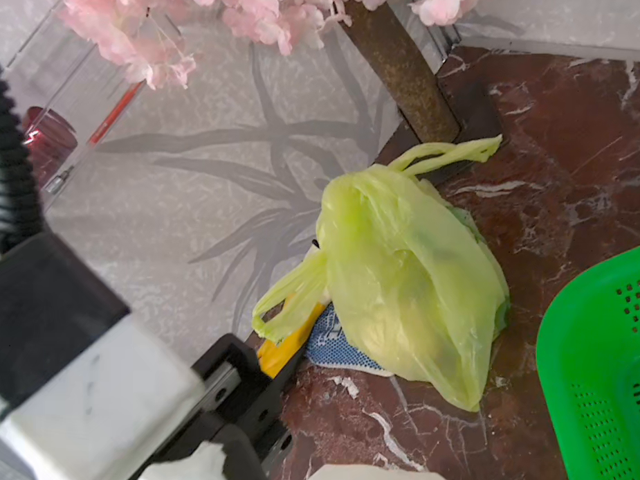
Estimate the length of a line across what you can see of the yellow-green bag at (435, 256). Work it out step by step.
Physical span ~ 17.4 cm
Edges: (320, 215), (504, 281)
Span in the image = sqrt((504 - 320)**2 + (281 - 215)**2) = 195 px
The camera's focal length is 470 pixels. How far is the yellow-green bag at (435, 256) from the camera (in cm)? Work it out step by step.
Distance = focal length * physical span / span in the image = 470 * 17.4 / 195 = 41.9 cm
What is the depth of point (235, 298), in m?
0.76
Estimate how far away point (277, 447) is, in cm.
20.7
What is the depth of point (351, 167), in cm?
78.2
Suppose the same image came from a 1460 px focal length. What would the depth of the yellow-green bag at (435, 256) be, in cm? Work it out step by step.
Distance = focal length * physical span / span in the image = 1460 * 17.4 / 195 = 130.3 cm
